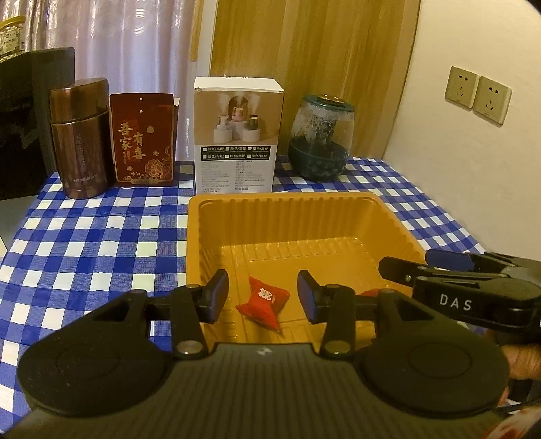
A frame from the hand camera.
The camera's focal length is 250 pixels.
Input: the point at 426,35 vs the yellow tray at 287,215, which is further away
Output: The point at 426,35.
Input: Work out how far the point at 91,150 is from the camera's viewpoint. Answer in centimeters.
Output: 33.2 centimeters.
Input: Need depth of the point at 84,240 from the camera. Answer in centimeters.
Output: 28.8 centimeters.
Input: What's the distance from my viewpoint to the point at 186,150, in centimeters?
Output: 52.3 centimeters.
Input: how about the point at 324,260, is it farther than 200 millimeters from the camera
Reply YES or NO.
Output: YES.
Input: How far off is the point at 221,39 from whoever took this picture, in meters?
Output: 0.386 meters.
